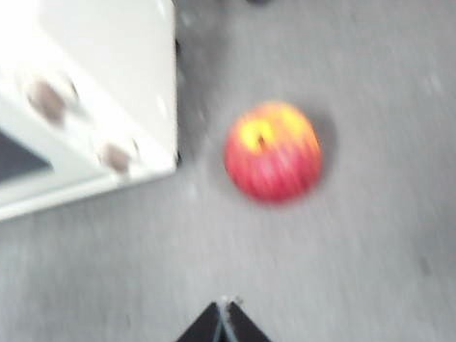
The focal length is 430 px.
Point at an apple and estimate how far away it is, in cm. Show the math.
Location: (273, 150)
Edge pixels: (250, 111), (293, 197)
Apparent size = sqrt((293 - 250)^2 + (197 - 111)^2) = 96 px
Actual size ≈ 7.8 cm
Depth = focal length * actual size / apparent size = 430 * 7.8 / 96 = 34.9 cm
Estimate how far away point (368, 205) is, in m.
0.345
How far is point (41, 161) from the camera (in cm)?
37.7
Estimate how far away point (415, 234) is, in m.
0.323
